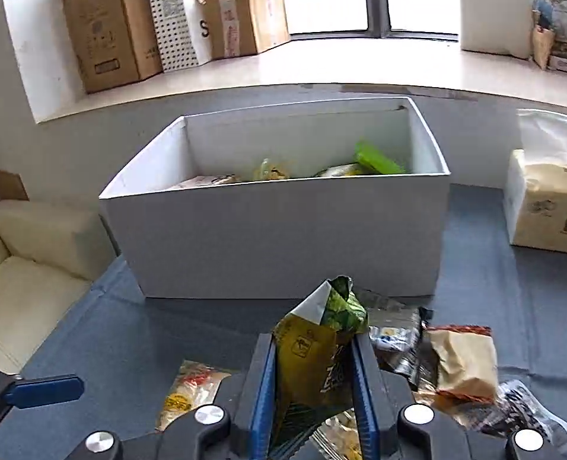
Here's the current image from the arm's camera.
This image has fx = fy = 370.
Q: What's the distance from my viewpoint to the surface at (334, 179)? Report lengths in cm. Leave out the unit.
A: 24.9
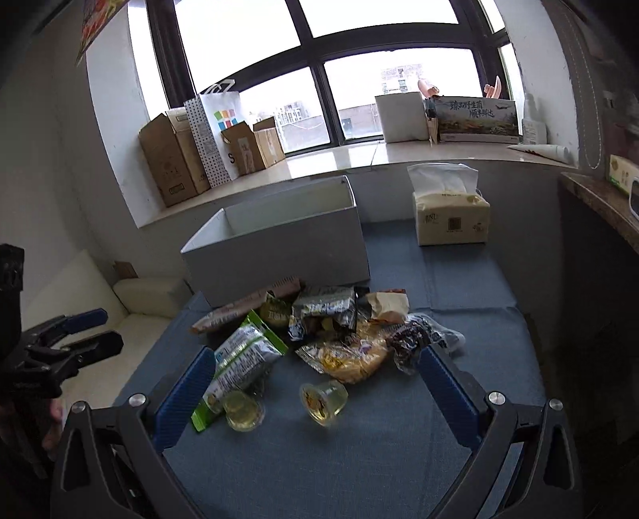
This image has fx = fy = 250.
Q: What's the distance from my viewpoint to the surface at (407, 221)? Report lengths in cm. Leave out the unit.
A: 50.2
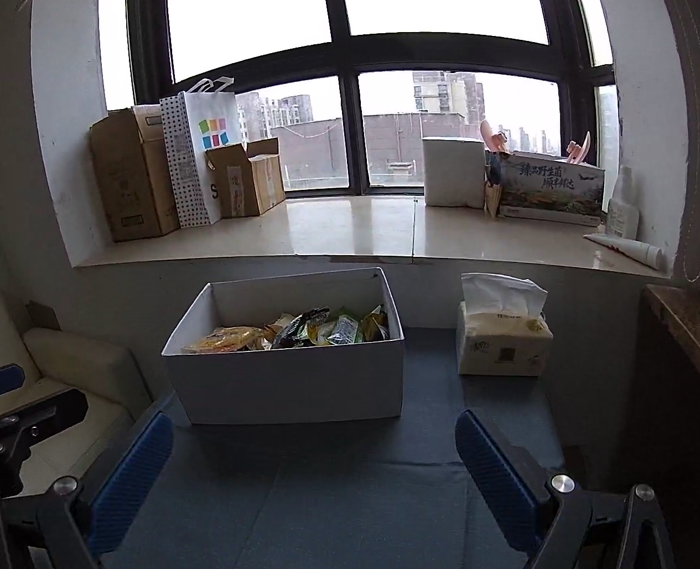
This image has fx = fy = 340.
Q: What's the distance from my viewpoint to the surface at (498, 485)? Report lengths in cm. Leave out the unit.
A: 7.8
